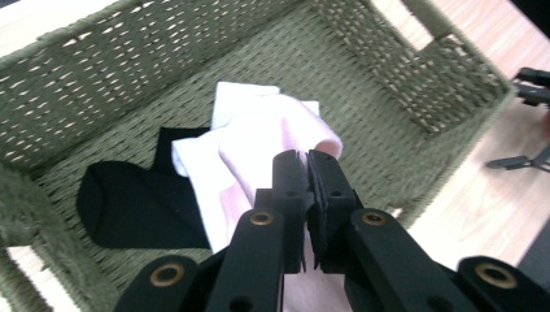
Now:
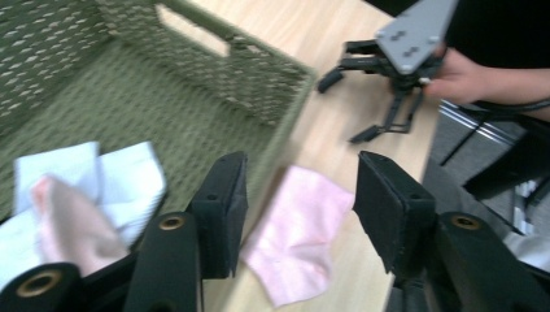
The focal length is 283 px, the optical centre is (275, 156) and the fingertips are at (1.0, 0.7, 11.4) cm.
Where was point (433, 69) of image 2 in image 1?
out of view
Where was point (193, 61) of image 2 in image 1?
[378, 43]
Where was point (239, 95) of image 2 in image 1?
[404, 86]
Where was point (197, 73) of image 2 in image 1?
[373, 54]
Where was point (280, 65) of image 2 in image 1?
[483, 74]
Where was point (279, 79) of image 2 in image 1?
[467, 86]
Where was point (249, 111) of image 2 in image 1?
[405, 103]
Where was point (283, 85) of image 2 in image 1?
[467, 92]
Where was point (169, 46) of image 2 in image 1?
[359, 22]
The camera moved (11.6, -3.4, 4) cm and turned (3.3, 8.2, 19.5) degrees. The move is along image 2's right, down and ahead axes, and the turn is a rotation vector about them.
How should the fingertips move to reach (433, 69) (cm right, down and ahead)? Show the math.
Same point in image 1: out of view, so can't triangulate
Depth by eye ≈ 30.2 cm
Right of the camera ≈ 17.1 cm
Down from the camera ≈ -9.3 cm
Offset = (right, down, depth) - fingertips = (17.1, -9.3, 30.2) - (1.0, 0.7, 11.4) = (16.1, -10.0, 18.8) cm
Between the fingers? no
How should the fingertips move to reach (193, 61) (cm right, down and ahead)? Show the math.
Same point in image 1: (378, 43)
Lens distortion: small
Corrected for the turn = (378, 43) rotated by (-3.3, -8.2, -19.5) degrees = (295, 45)
Shift in x = 295 - 193 = 102 px
Pixels from centre = 295 - 275 = 20 px
Depth = (focal length · move right - pixels from centre · move ahead) / shift = (283 · 11.6 - 20 · 4) / 102 = (3282.8 - 80) / 102 = 3202.8 / 102 = 31.4 cm
Right of the camera = (x - centre x) · depth / focal length = (193 - 275) · 31.4 / 283 = -9.1 cm
Down from the camera = (y - centre y) · depth / focal length = (61 - 156) · 31.4 / 283 = -10.5 cm
Offset = (right, down, depth) - fingertips = (-9.1, -10.5, 31.4) - (1.0, 0.7, 11.4) = (-10.1, -11.2, 20.0) cm
Between the fingers? no
